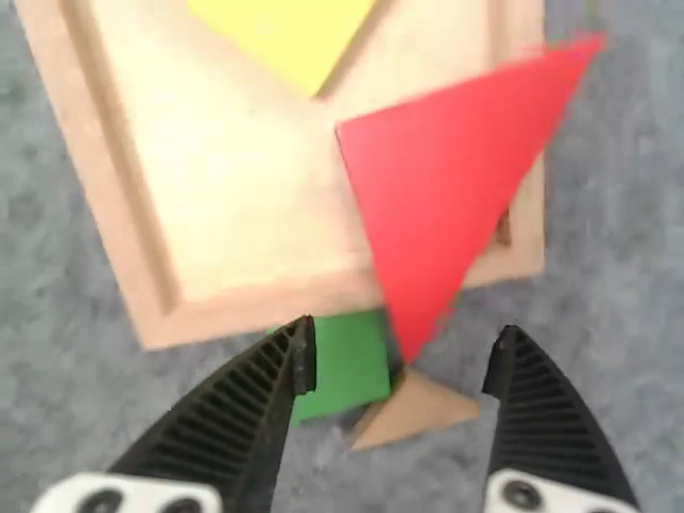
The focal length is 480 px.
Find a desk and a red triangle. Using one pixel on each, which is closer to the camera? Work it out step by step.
Desk: at (64, 406), depth ≈ 15.3 cm
Red triangle: at (450, 182), depth ≈ 12.4 cm
Comparison: 12.4 < 15.3
Closer to the camera: red triangle
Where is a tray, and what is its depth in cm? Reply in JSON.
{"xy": [245, 305], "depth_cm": 13.9}
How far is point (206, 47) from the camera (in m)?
0.119
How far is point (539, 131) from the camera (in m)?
0.122
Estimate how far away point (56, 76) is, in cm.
11.3
